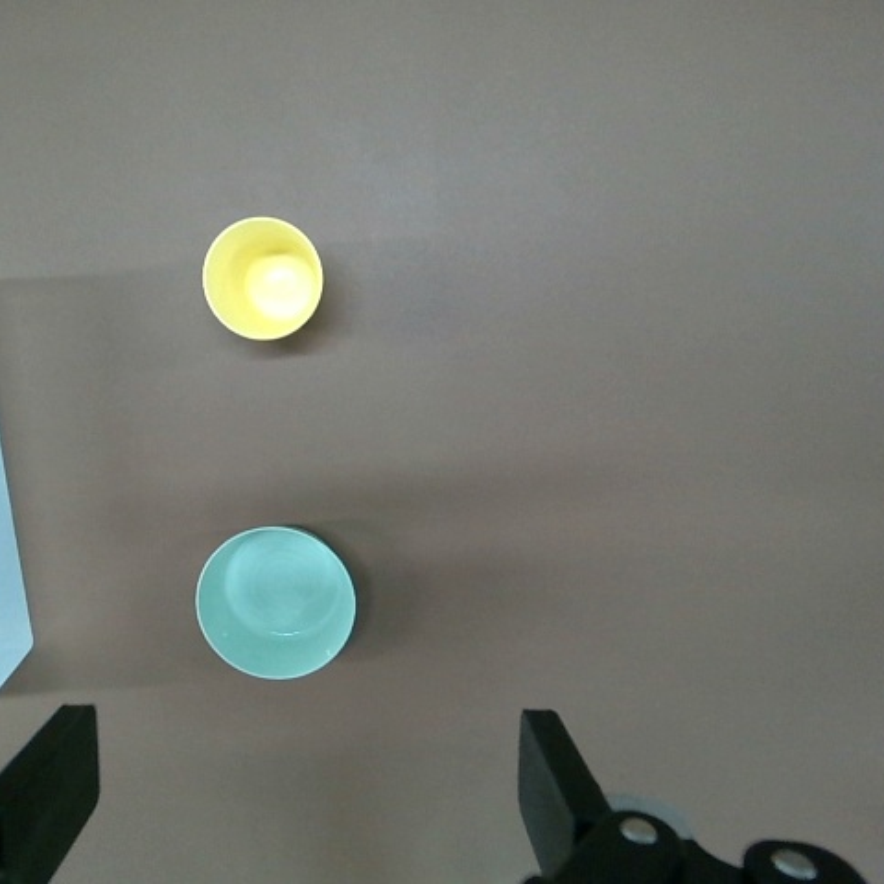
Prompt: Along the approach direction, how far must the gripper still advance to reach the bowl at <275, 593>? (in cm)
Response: 41.5 cm

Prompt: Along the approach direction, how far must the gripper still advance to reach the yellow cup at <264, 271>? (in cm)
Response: 38.5 cm

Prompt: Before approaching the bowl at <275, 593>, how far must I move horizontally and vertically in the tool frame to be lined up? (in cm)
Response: left: 5.8 cm / down: 9.2 cm

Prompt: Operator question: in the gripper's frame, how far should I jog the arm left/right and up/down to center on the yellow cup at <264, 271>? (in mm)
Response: left: 60 mm / up: 162 mm

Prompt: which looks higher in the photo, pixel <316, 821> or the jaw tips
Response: the jaw tips

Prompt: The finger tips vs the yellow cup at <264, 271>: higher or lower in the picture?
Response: lower

